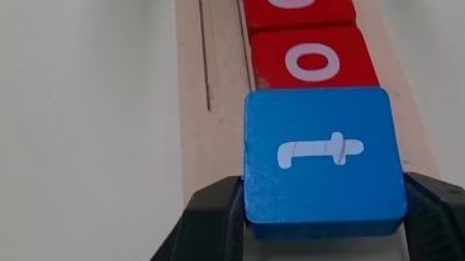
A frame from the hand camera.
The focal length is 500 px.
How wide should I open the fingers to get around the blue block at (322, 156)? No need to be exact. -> 29 mm
